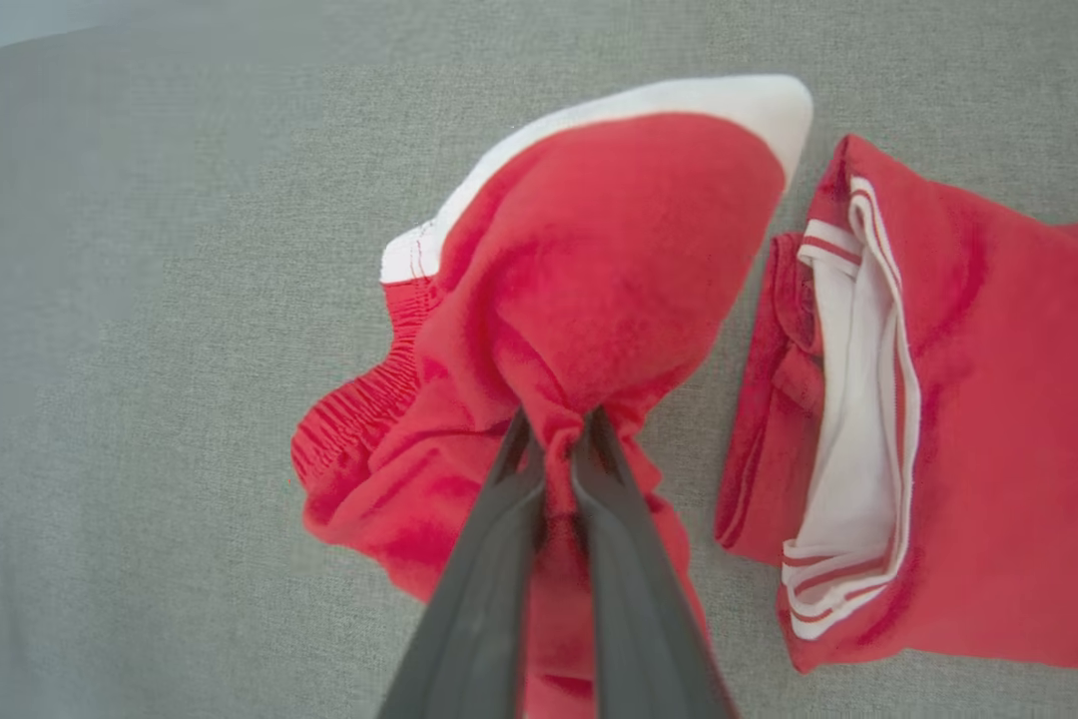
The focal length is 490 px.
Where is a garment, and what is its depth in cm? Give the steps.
Position in the image: (970, 487)
Endpoints: (965, 654), (970, 192)
Apparent size = √((970 − 965)² + (654 − 192)²) = 462 px
True size ≈ 16.4 cm
Distance = focal length × true size / apparent size = 490 × 16.4 / 462 = 17.4 cm
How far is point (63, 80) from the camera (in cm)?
30.3
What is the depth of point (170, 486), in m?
0.241
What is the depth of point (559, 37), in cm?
23.8
